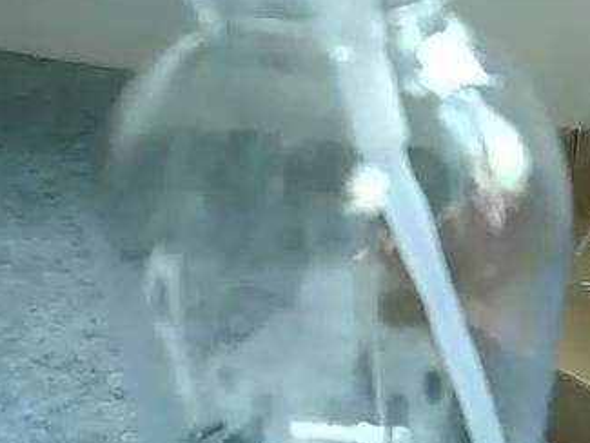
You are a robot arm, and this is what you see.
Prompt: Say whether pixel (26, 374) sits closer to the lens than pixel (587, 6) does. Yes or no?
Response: Yes.

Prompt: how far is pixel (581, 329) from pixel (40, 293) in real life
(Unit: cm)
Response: About 24.3 cm.

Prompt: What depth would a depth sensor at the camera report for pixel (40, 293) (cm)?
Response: About 39.1 cm.

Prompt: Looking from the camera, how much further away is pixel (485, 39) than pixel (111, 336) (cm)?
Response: About 10.3 cm.

